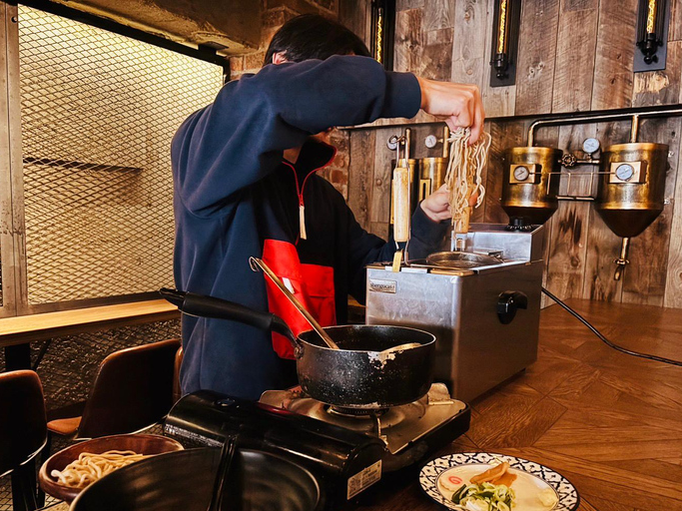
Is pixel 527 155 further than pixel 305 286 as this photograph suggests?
Yes

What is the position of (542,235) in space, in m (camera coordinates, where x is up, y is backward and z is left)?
(0.05, -1.20, -0.47)

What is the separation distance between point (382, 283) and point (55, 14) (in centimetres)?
204

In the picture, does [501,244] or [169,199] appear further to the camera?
[169,199]

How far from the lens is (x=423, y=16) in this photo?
2.90 metres

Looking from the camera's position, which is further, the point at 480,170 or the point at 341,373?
the point at 480,170

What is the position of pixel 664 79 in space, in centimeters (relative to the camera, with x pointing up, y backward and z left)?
(78, -225, -143)

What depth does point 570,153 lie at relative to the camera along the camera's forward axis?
2564 mm

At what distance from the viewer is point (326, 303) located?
4.52 feet

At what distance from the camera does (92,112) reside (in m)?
2.45

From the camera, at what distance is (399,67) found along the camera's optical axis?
3.01 meters

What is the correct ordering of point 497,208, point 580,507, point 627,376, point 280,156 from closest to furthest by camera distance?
point 580,507 < point 280,156 < point 627,376 < point 497,208

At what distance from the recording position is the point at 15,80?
2117 mm

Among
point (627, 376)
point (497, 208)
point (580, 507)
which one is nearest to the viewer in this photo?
point (580, 507)

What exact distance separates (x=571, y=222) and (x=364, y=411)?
7.37 ft

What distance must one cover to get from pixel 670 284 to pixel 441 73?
1584 mm

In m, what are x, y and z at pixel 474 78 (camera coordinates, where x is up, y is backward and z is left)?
(0.95, -2.75, -0.72)

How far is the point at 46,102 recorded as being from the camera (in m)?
2.28

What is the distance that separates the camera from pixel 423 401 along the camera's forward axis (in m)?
0.78

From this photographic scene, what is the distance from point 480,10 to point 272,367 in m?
2.37

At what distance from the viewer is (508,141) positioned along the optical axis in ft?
9.05

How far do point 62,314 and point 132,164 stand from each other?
32.7 inches

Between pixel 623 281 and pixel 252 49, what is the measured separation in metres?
2.21
